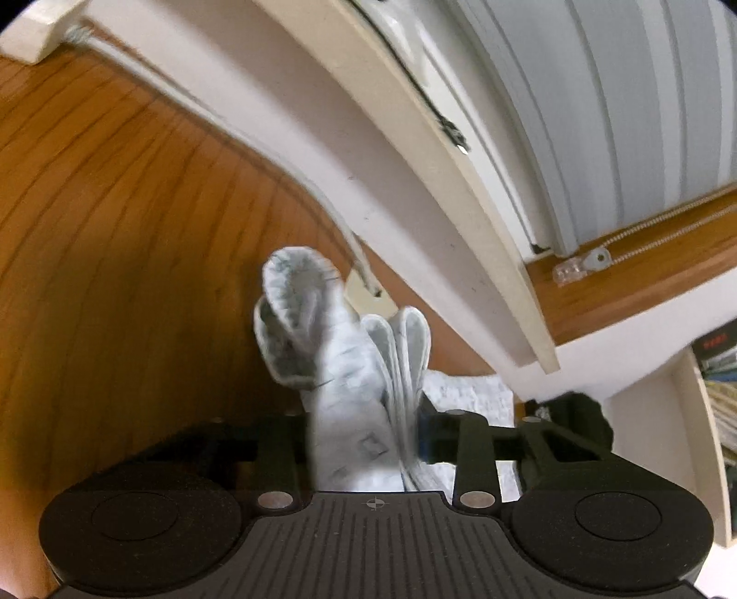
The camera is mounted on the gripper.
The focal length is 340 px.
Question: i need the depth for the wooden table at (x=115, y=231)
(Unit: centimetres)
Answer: approximately 10.8 centimetres

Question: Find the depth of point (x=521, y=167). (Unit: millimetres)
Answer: approximately 326 millimetres

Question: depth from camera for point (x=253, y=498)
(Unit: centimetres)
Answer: approximately 6.1 centimetres

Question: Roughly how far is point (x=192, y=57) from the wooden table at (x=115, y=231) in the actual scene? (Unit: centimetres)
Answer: approximately 13.0 centimetres

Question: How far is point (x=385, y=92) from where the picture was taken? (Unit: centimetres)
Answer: approximately 15.0 centimetres

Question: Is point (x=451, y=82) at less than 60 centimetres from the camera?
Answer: yes

